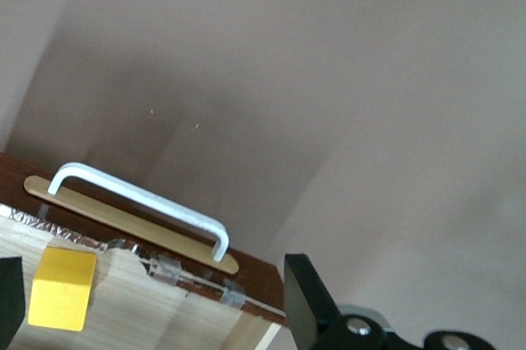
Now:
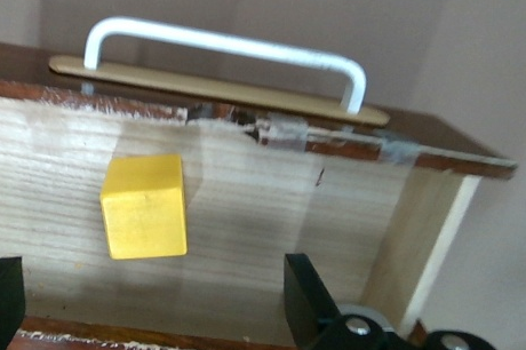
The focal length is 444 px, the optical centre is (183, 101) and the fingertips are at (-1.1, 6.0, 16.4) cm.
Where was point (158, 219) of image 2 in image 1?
[69, 304]
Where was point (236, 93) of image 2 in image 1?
[144, 229]
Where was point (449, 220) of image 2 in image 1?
[260, 345]
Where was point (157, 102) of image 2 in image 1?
[90, 236]
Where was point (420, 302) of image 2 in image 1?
out of view
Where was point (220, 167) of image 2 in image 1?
[122, 269]
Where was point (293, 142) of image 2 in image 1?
[169, 278]
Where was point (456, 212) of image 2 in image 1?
[264, 342]
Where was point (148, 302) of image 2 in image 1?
out of view
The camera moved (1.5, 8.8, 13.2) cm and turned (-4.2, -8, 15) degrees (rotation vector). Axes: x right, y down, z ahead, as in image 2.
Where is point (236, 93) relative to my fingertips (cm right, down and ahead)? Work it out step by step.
Same point in image 1: (144, 229)
Lens distortion: small
Corrected for the turn = (144, 229) rotated by (4.2, 8, -15) degrees = (235, 193)
Parallax in y = 193 − 93 = 100 px
Pixels from centre = 193 − 101 = 92 px
Depth = (focal length × move down − pixels from centre × move ahead) ÷ parallax = (444 × 8.8 − 92 × 13.2) ÷ 100 = (3907.2 − 1214.4) ÷ 100 = 2692.8 ÷ 100 = 26.9 cm
Right of the camera = (x − centre x) × depth ÷ focal length = (236 − 183) × 26.9 ÷ 444 = 3.2 cm
Down from the camera = (y − centre y) × depth ÷ focal length = (93 − 101) × 26.9 ÷ 444 = -0.5 cm
From the fingertips = (right, down, depth) − fingertips = (3.2, -0.5, 26.9) − (-1.1, 6.0, 16.4) = (4.3, -6.5, 10.5) cm
Would closing now pinch that exact spot? no
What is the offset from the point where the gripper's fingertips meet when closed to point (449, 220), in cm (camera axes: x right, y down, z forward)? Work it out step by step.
Same point in image 1: (260, 345)
Lens distortion: small
Corrected for the turn = (260, 345) rotated by (4.2, 8, -15) degrees = (379, 278)
Parallax in x = 379 − 449 = -70 px
Pixels from centre = 379 − 183 = 196 px
Depth = (focal length × move right − pixels from centre × move ahead) ÷ parallax = (444 × 1.5 − 196 × 13.2) ÷ (-70) = (666 − 2587.2) ÷ (-70) = -1921.2 ÷ (-70) = 27.4 cm
Right of the camera ≈ 16.6 cm
Down from the camera ≈ 7.4 cm
From the fingertips = (right, down, depth) − fingertips = (16.6, 7.4, 27.4) − (-1.1, 6.0, 16.4) = (17.7, 1.4, 11.0) cm
Would closing now pinch that exact spot? no
